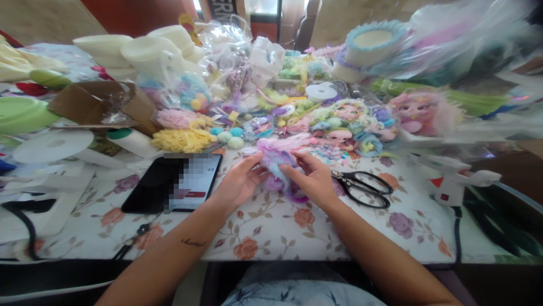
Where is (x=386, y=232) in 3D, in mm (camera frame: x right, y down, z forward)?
(211, 193, 241)

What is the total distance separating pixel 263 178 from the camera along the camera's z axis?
265mm

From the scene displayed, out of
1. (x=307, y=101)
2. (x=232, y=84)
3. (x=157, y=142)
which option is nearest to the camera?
(x=157, y=142)

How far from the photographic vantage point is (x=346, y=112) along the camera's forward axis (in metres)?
0.332

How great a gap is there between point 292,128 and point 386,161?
269 millimetres

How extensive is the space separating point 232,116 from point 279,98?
5.96 inches

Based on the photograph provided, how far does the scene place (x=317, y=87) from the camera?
39.1cm

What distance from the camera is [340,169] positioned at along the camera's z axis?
317 millimetres

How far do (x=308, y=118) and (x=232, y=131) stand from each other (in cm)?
20.3

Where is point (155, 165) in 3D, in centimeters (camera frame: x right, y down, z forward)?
(-25.6, 3.7, 30.5)

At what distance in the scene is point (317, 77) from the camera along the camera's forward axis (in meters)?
0.456

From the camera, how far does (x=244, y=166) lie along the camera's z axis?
0.210m

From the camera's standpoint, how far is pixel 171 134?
290mm

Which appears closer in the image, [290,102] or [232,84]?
[290,102]

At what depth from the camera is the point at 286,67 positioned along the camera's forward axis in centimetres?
53.3

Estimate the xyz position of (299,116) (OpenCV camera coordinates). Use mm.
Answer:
(78, -134, 367)

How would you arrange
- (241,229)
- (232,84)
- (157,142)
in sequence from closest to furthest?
(241,229) → (157,142) → (232,84)

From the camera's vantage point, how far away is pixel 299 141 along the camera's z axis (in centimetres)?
21.2

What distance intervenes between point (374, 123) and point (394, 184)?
193 mm

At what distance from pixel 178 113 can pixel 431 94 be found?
55.5 cm

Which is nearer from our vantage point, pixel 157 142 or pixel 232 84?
pixel 157 142

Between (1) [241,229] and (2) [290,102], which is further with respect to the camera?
(2) [290,102]

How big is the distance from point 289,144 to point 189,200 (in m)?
0.236
